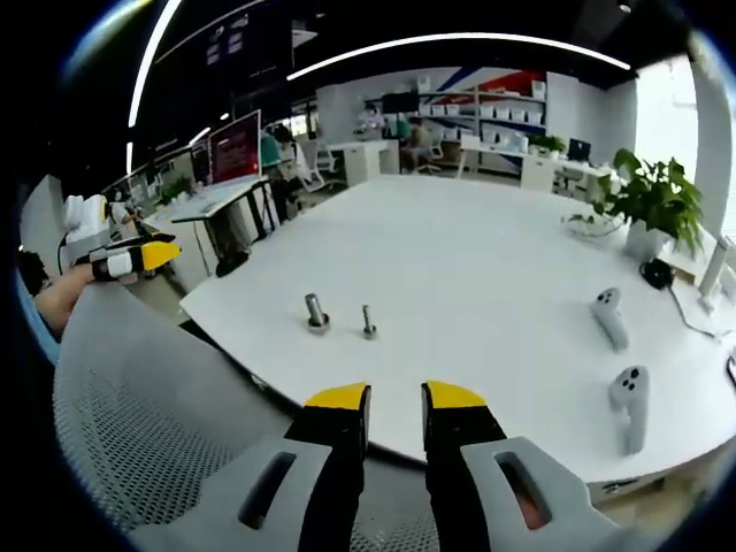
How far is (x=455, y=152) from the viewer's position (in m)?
4.311

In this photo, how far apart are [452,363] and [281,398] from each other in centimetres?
24.4

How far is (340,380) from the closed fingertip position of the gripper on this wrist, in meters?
0.211

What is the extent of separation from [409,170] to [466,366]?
4476mm

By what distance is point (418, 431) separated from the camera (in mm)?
239

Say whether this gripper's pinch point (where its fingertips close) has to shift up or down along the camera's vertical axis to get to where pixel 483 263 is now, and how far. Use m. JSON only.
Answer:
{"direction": "up", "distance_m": 0.086}

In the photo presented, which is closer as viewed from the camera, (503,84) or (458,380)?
(458,380)

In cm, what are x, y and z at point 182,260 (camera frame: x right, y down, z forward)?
(-160.3, -13.9, 144.7)

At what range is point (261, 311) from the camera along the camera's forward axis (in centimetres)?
43.8

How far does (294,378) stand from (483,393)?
257 mm

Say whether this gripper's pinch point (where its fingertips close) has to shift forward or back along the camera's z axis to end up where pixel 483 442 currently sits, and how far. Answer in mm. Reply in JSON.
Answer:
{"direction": "back", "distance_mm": 70}

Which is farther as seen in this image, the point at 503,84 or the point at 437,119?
the point at 437,119

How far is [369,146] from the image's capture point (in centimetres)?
329.5

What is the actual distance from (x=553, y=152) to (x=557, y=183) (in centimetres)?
129.9

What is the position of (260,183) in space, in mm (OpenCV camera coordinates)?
(-416, -318, 703)

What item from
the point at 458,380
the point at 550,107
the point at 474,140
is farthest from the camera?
the point at 550,107

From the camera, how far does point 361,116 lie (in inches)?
196.14

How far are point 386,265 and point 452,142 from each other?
15.827ft

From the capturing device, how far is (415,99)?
3.121 metres

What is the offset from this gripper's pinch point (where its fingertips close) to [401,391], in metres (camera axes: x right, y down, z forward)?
(0.011, 0.089, 0.159)

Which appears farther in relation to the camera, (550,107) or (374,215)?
(550,107)

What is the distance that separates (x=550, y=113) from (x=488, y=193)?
433.0cm

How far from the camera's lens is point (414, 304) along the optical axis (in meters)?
0.419

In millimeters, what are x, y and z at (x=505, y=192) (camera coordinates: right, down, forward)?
(532, -375, 933)

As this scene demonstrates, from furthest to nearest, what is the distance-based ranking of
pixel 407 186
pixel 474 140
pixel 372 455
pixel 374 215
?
pixel 474 140 → pixel 407 186 → pixel 374 215 → pixel 372 455

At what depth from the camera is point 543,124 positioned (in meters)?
3.197

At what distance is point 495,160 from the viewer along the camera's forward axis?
13.665ft
